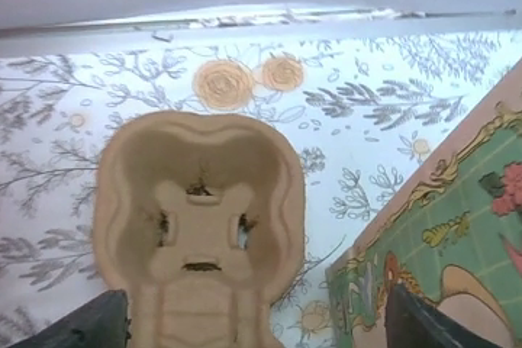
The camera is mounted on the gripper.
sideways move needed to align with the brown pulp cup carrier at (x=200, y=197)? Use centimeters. 3.4 cm to the left, more or less.
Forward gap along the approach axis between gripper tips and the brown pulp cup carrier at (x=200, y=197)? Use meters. Estimated 0.143 m.
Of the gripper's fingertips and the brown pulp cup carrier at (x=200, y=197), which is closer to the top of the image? The brown pulp cup carrier at (x=200, y=197) is nearer the top of the image than the gripper's fingertips.
